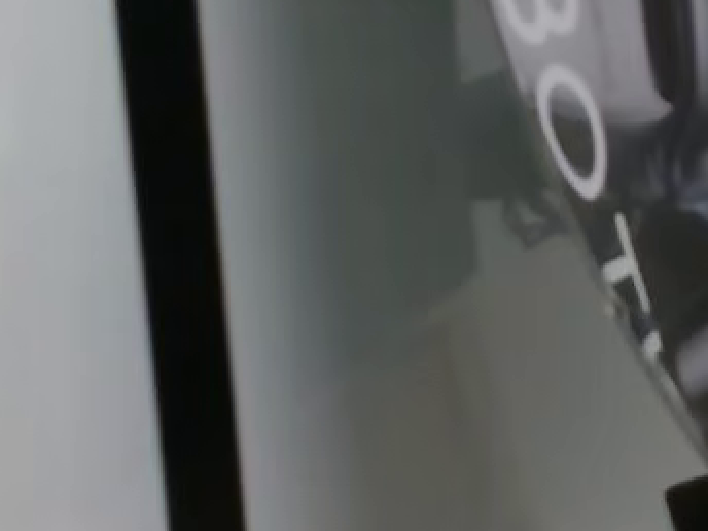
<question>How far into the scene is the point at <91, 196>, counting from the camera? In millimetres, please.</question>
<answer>164 millimetres</answer>
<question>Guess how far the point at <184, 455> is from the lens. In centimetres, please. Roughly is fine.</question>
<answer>18 centimetres</answer>
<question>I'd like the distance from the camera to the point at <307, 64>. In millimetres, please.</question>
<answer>197 millimetres</answer>
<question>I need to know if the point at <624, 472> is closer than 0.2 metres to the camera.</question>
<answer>no</answer>
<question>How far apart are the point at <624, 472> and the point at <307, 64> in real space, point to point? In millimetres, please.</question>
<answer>142 millimetres</answer>
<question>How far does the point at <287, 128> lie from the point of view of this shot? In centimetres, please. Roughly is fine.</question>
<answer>19 centimetres</answer>
